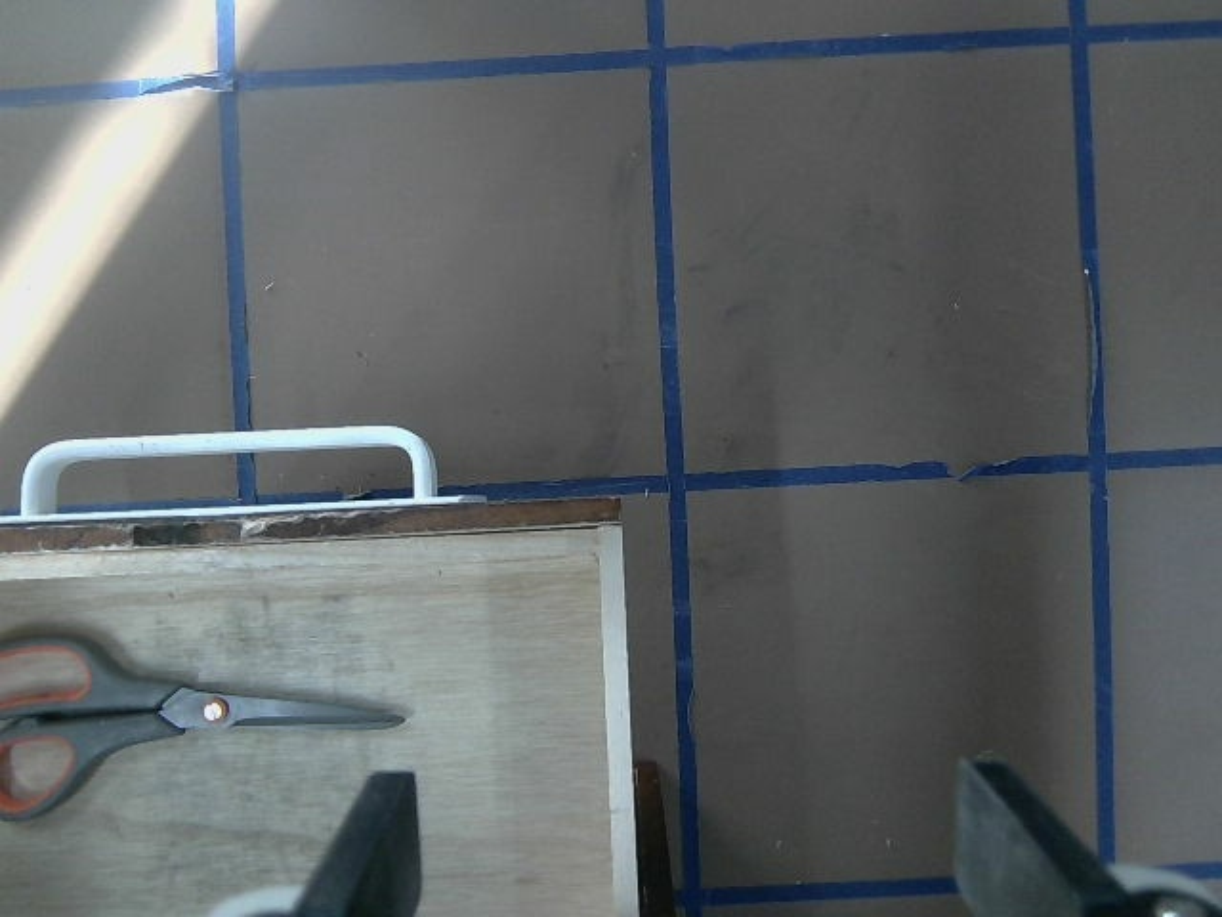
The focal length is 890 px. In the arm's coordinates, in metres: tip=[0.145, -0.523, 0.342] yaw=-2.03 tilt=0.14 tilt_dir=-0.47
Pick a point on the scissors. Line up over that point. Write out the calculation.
Scissors: at (79, 707)
Going straight down, the gripper lands at: (642, 583)
Error right in the image ≈ -0.247 m
Error up in the image ≈ -0.036 m
Image right, in the arm's axes = (cos(yaw), sin(yaw)) = (cos(-2.03), sin(-2.03)) = (-0.443, -0.896)
Image up, in the arm's axes = (-sin(yaw), cos(yaw)) = (0.896, -0.443)
Move = error right × image right + error up × image up = -0.247 × (-0.443, -0.896) + (-0.036) × (0.896, -0.443) = (0.077, 0.237) m
Goal = tip + move = (0.145, -0.523) + (0.077, 0.237) = (0.222, -0.286) m
Distance to move = √(0.077² + 0.237²) = 0.249 m
Lined up before the move (within 0.02 m)? 0.249 ≥ 0.02, so no
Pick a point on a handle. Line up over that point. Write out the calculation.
Handle: at (41, 482)
Going straight down, the gripper lands at: (642, 583)
Error right in the image ≈ -0.243 m
Error up in the image ≈ 0.061 m
Image right, in the arm's axes = (cos(yaw), sin(yaw)) = (cos(-2.03), sin(-2.03)) = (-0.443, -0.896)
Image up, in the arm's axes = (-sin(yaw), cos(yaw)) = (0.896, -0.443)
Move = error right × image right + error up × image up = -0.243 × (-0.443, -0.896) + 0.061 × (0.896, -0.443) = (0.162, 0.191) m
Goal = tip + move = (0.145, -0.523) + (0.162, 0.191) = (0.307, -0.332) m
Distance to move = √(0.162² + 0.191²) = 0.250 m
Lined up before the move (within 0.02 m)? 0.250 ≥ 0.02, so no
